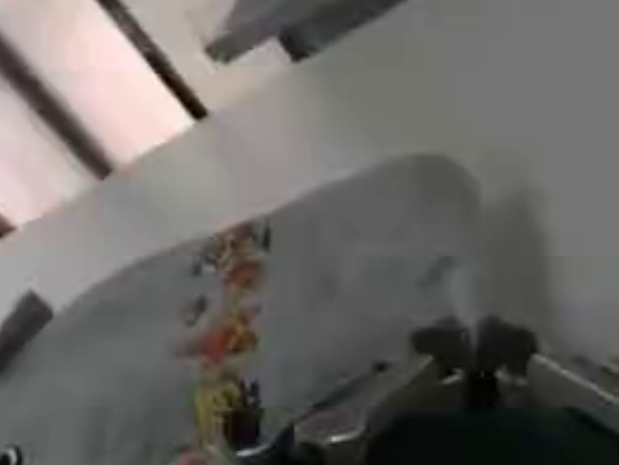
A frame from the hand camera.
1. What's the distance between the point at (356, 131) and the point at (74, 124)? I need it in cm.
165.5
2. checking depth order, the point at (195, 60) or the point at (549, 271) nearer the camera?
point at (549, 271)
3. Relative to the camera, is the point at (356, 131) farther off than the point at (601, 190)?
yes
4. Looking at this photo, what's the depth of the point at (387, 60)? I need it in cm.
46.1
5. Checking: how far is the point at (74, 124) from my camera right now? I need it in cm.
195.2
6. please estimate depth for the point at (200, 195)
I need it in cm.
47.8
